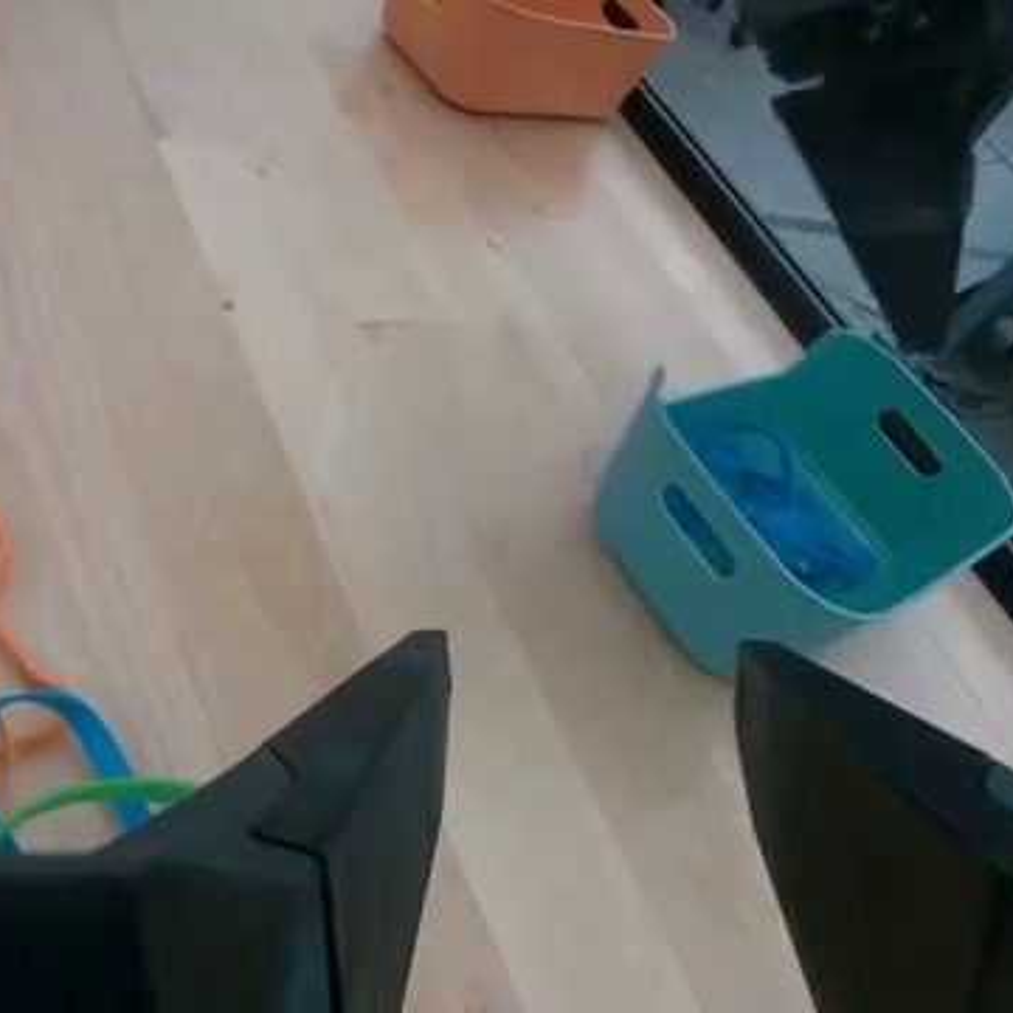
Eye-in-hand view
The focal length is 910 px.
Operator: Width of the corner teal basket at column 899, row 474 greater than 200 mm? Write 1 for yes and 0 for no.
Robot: 0
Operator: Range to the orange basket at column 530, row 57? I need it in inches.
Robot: Approximately 17.8 in
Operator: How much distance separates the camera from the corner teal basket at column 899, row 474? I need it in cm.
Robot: Approximately 37.4 cm
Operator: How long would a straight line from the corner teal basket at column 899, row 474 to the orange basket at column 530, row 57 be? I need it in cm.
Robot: Approximately 27.1 cm
